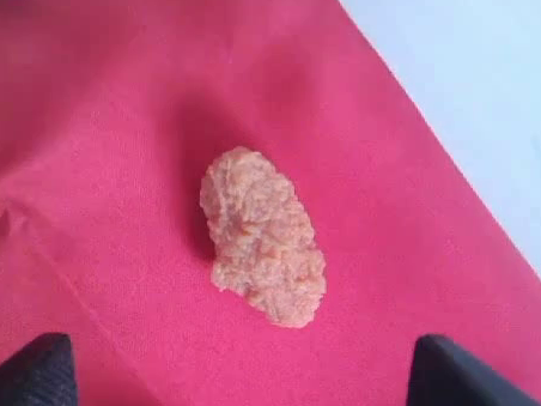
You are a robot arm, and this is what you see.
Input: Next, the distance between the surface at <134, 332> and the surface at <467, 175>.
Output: 15.2 centimeters
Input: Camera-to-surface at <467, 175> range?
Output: 25.6 centimeters
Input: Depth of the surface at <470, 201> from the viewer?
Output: 24.3 centimeters
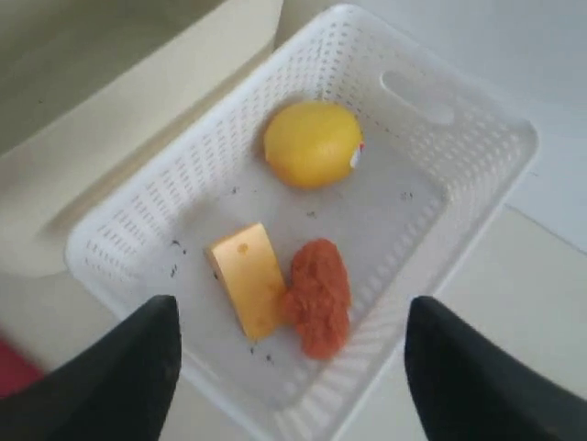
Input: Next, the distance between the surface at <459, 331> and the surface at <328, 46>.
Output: 22.9 centimeters
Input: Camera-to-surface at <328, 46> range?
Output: 28.7 centimeters
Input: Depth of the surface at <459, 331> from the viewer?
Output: 9.6 centimeters
